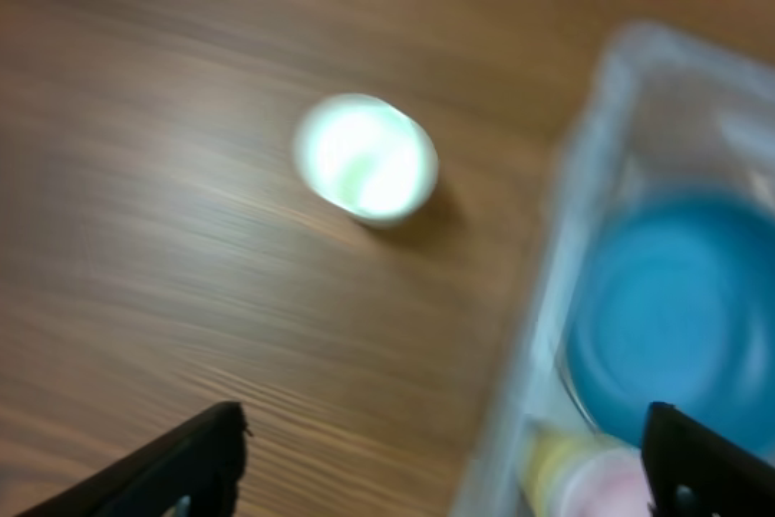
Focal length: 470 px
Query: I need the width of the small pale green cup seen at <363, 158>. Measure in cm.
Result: 7.6
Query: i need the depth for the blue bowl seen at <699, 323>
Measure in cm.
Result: 37.5
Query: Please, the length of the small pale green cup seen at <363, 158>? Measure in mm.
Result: 124
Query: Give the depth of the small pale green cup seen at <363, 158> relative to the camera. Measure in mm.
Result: 306
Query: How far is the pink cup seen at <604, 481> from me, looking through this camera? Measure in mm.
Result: 242
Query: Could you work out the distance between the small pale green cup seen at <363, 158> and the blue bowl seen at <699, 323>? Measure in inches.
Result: 11.5
